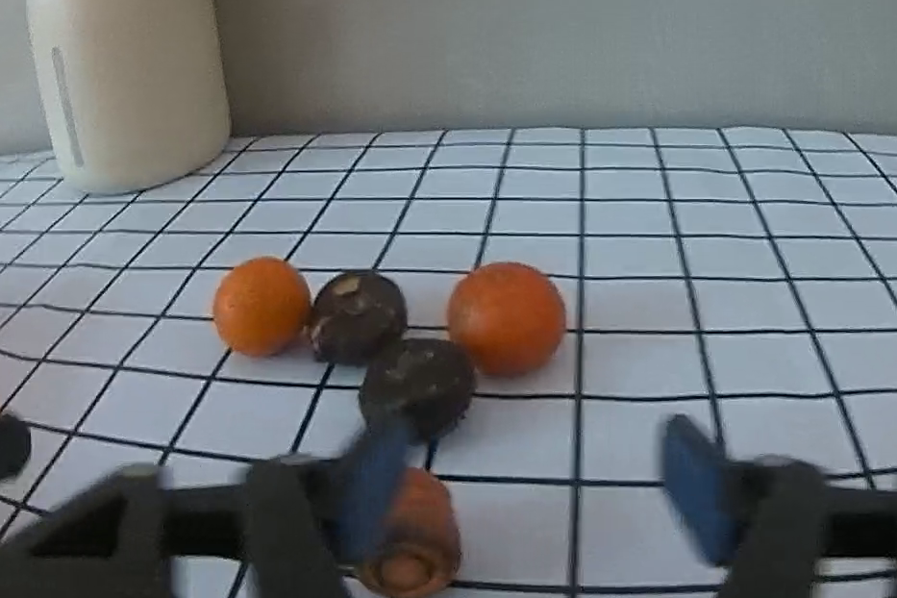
1. Along the viewing direction, how far away is the orange fruit at (503,311)? [millimeters]
approximately 246mm
2. What's the actual width across the orange fruit at (503,311)? [millimeters]
approximately 42mm
